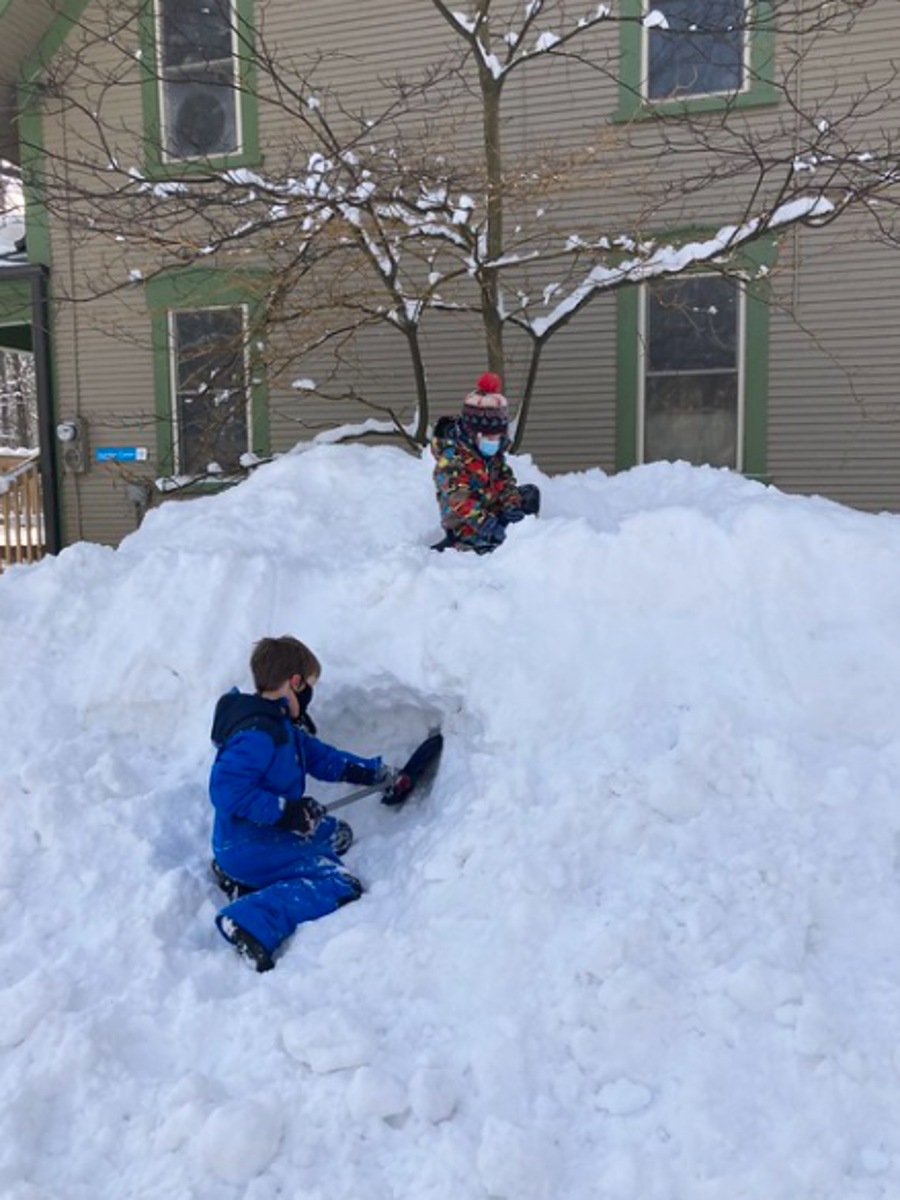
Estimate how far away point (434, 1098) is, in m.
2.504
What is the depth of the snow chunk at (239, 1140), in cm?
238.7
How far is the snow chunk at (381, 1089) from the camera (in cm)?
249.7
